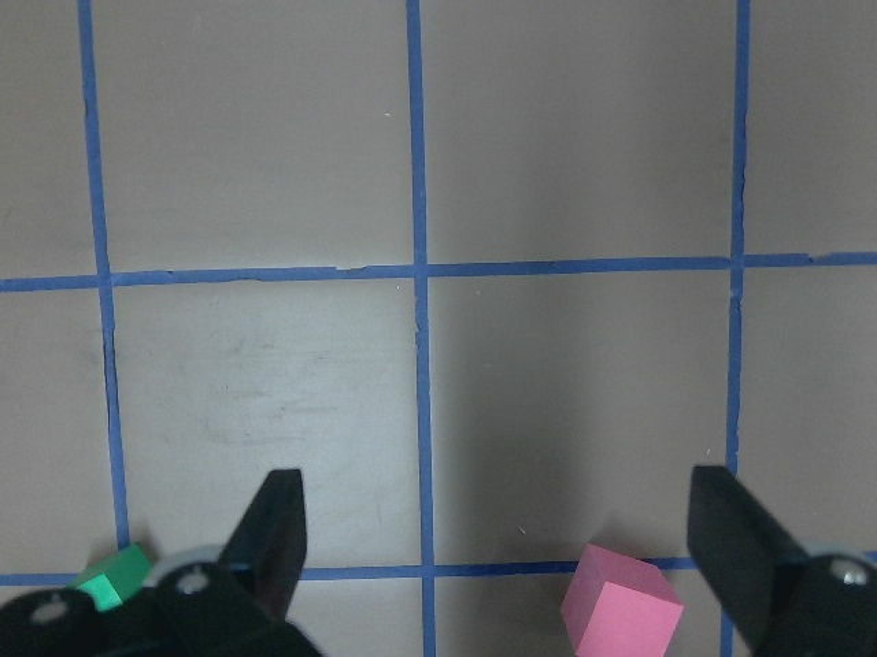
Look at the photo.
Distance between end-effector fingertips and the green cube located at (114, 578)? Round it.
approx. 42 centimetres
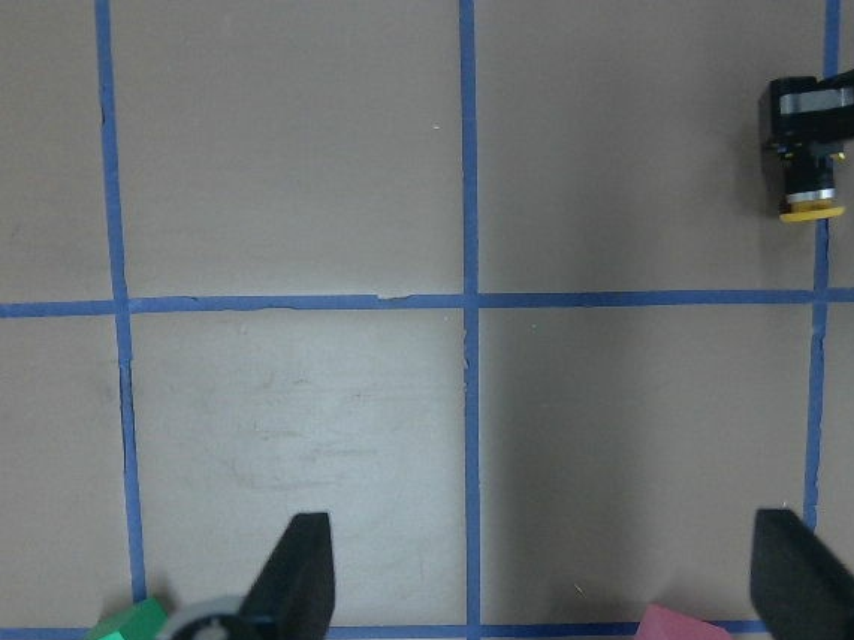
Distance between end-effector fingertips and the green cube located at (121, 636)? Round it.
approx. 41 centimetres
